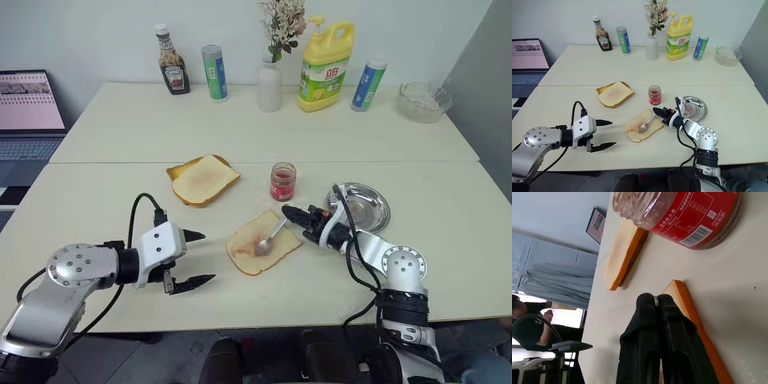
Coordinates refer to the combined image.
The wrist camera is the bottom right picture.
Distance between the jam located at 680,211 and the spot at 725,275 please
5.5 centimetres
Would you say the spot at 537,243 is behind the spot at 656,297, depth-wise, from the camera's view?
yep
Who is nearer to the camera, the spot at 648,306 or the spot at 703,290?
the spot at 648,306
Is the jam located at 680,211 at less than 20 centimetres from the camera?
yep
Looking at this photo, what's the depth of the spot at 615,295?
33.2 centimetres
Determine whether the spot at 758,238 is located at a distance greater than 24 centimetres from the camera.
nope
Report the depth value at the spot at 725,275.
11.3 centimetres
